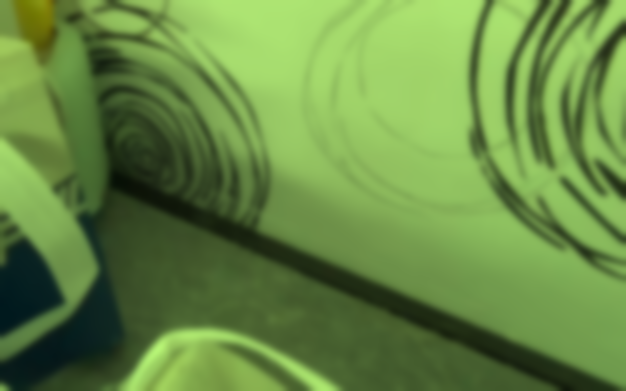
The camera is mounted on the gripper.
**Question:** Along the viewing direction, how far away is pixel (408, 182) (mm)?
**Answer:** 482

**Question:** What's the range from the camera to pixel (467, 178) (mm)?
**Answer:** 458

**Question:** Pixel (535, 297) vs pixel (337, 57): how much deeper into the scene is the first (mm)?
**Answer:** 70

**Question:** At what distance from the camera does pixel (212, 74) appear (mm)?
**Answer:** 489

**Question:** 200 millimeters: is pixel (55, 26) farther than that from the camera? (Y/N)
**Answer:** Y

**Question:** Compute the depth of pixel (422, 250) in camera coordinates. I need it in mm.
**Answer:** 520

